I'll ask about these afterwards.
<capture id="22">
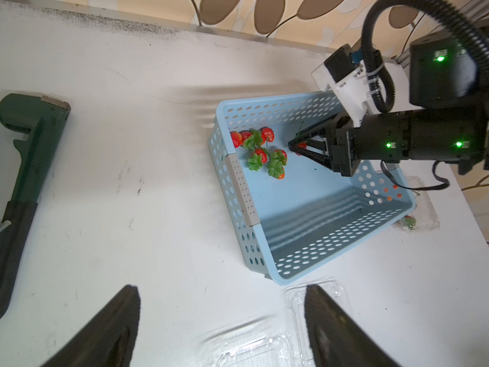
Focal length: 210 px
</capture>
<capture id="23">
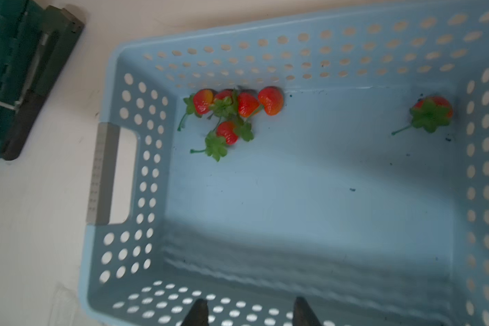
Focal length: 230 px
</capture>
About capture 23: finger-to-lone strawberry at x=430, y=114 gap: 202 mm
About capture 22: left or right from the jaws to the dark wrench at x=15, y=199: left
